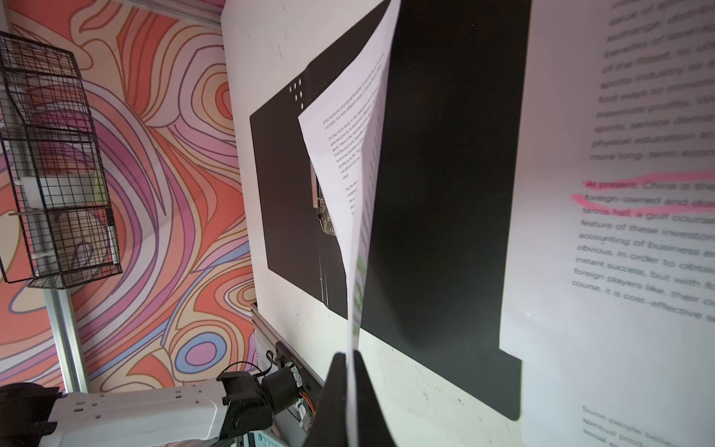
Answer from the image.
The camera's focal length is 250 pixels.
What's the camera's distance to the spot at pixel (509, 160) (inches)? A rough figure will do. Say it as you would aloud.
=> six inches
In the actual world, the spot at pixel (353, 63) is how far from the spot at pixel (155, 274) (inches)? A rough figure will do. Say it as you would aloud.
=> twenty-five inches
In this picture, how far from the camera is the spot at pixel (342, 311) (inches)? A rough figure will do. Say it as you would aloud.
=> thirteen inches
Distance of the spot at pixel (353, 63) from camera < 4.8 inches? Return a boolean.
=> false
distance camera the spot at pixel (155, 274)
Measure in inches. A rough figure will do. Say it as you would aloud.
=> twenty-four inches
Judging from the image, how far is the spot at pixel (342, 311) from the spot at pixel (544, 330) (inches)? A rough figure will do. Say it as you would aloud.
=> nine inches
